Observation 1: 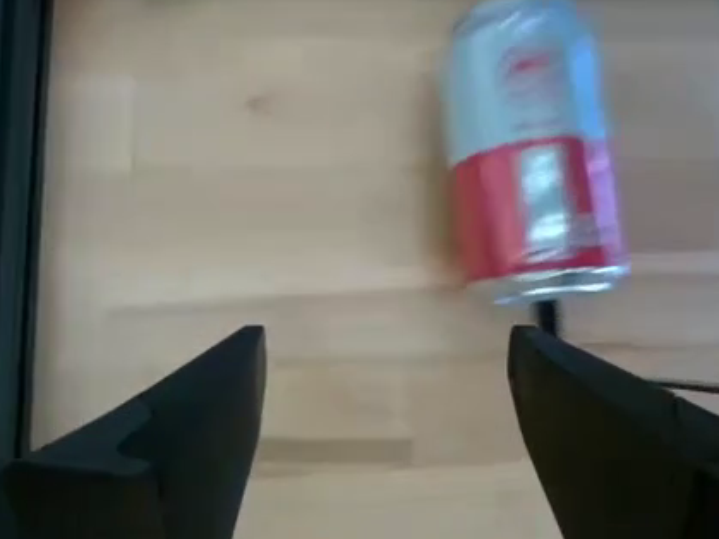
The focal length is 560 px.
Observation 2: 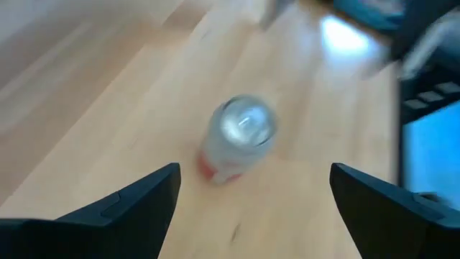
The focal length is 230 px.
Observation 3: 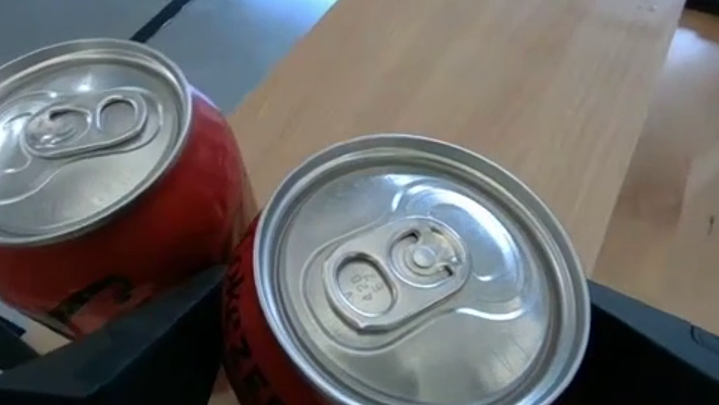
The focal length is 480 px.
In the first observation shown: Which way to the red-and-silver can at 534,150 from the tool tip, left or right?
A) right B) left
A
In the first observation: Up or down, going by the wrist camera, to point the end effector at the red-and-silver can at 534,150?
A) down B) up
B
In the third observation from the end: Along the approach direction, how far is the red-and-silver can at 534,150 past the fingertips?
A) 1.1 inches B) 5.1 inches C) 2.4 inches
B
